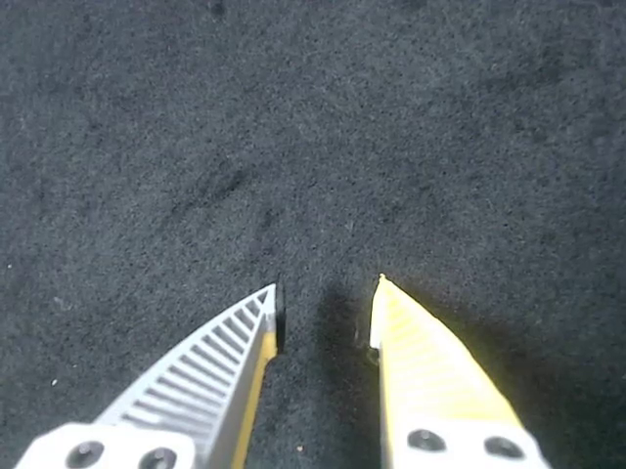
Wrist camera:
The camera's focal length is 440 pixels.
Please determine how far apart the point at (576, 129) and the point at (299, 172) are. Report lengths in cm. approx 8.3cm
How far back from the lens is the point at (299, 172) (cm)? Somewhere near 14.5cm.
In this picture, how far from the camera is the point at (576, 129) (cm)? It's 13.0cm away.
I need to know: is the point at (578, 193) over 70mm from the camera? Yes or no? Yes.
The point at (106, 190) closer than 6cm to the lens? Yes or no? No.
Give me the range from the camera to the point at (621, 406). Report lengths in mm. I'd estimate 120mm.
